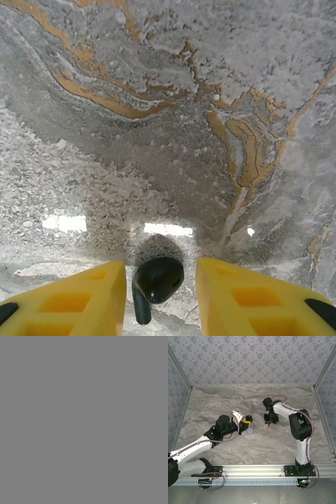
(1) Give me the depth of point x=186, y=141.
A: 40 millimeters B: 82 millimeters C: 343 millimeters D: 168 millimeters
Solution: B
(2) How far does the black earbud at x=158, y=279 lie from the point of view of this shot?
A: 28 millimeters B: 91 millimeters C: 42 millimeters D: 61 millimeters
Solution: B
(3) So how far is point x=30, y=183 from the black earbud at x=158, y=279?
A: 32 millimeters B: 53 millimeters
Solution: B
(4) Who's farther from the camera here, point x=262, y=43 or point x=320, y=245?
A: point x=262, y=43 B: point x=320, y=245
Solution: B
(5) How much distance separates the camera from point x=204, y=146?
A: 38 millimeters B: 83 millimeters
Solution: B
